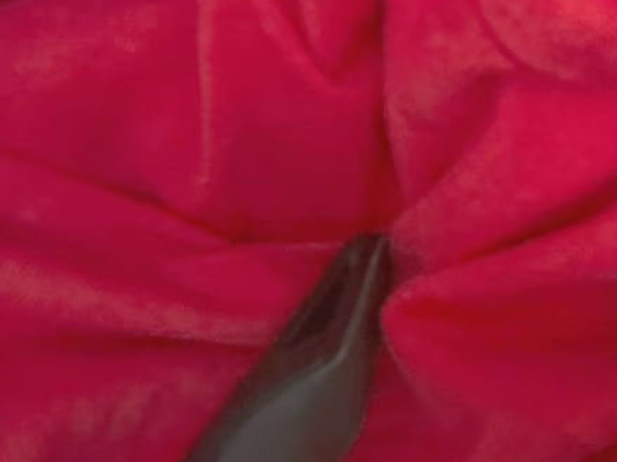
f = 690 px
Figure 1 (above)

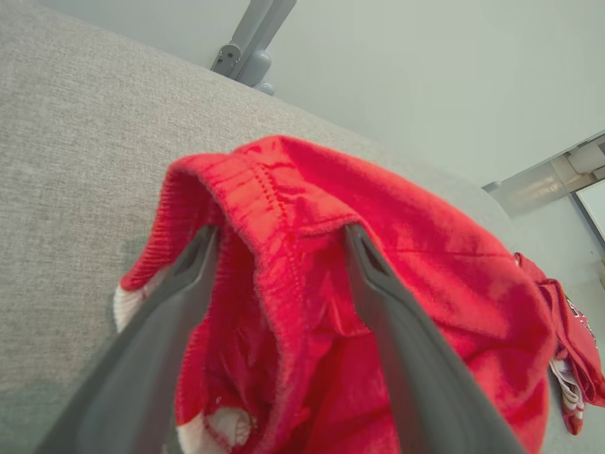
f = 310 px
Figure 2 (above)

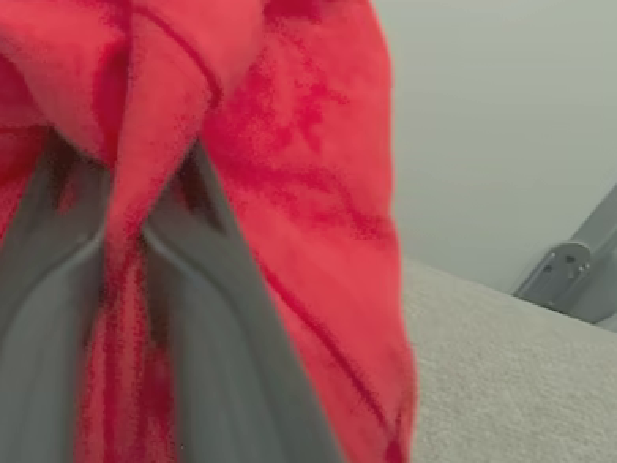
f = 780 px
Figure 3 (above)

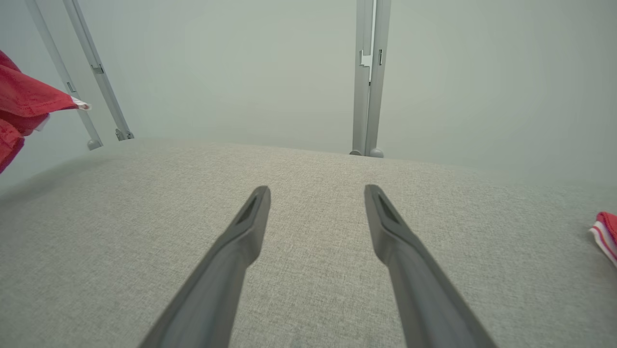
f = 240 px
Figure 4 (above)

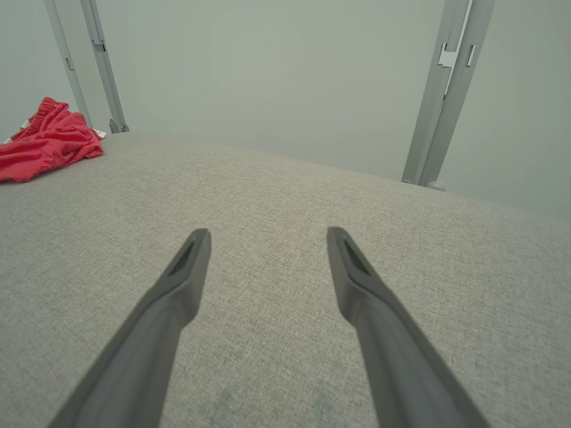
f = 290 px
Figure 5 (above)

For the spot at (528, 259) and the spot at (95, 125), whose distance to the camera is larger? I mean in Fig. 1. spot at (95, 125)
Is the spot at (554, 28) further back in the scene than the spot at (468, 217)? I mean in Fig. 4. yep
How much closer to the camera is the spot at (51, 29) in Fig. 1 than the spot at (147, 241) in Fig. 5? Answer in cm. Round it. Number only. 15
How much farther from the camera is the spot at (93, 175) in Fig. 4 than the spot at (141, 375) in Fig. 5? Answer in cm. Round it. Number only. 32
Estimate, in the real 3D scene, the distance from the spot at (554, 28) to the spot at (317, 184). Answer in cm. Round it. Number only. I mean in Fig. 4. 58
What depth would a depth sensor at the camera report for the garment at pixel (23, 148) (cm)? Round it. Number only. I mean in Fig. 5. 36
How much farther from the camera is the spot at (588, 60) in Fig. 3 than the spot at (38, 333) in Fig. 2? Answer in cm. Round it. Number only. 56
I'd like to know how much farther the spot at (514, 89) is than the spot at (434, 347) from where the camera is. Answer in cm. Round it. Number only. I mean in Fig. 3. 26
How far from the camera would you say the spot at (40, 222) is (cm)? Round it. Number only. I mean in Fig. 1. 10
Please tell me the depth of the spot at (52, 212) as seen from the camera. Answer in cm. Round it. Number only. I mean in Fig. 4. 30
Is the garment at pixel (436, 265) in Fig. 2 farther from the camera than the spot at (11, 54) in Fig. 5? nope
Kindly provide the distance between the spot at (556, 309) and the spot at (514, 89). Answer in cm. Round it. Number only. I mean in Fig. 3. 24
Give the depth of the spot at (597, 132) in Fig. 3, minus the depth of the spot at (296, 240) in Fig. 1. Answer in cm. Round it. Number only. 60
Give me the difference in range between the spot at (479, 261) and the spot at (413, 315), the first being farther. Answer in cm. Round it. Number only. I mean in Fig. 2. 3
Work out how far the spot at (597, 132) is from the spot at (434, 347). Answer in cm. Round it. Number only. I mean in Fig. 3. 36
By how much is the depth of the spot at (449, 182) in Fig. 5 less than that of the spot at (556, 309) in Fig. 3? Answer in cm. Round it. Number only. 18
